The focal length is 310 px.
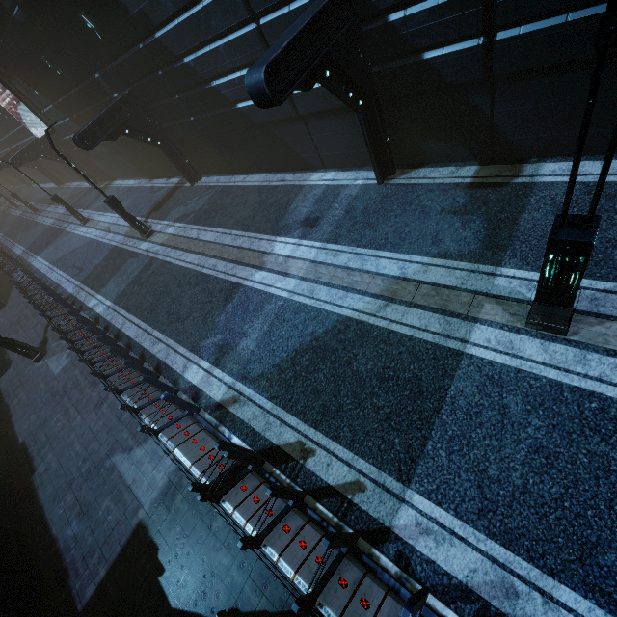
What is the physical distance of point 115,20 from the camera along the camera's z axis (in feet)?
38.4

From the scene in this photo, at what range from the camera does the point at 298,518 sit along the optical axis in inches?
219

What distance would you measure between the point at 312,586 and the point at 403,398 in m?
3.41

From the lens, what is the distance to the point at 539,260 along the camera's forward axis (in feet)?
21.7

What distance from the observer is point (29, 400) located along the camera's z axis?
41.2 feet

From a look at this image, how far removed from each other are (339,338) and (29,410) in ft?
42.7

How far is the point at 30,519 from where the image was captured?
10.3 meters

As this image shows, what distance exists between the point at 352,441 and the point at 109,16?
17.0 metres

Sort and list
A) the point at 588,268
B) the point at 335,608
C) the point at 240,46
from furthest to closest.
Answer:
the point at 240,46, the point at 588,268, the point at 335,608

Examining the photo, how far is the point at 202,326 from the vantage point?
34.0 feet

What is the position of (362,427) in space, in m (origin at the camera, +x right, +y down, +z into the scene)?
(1.11, 2.43, 6.30)

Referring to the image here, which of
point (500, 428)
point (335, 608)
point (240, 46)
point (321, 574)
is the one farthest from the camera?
point (240, 46)

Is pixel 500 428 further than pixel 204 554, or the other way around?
pixel 204 554

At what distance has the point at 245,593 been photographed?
5.59 metres

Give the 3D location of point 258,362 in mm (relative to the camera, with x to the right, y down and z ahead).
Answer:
(-1359, 1465, 8445)

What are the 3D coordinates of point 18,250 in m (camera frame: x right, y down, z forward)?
(-26.00, -5.23, 27.69)

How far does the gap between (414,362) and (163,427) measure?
620 centimetres

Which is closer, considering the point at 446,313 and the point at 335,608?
the point at 335,608

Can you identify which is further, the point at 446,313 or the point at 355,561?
the point at 446,313

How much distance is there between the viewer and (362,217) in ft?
32.5

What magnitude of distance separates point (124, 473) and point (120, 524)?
120cm

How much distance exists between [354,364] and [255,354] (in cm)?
294

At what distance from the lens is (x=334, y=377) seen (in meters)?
7.21
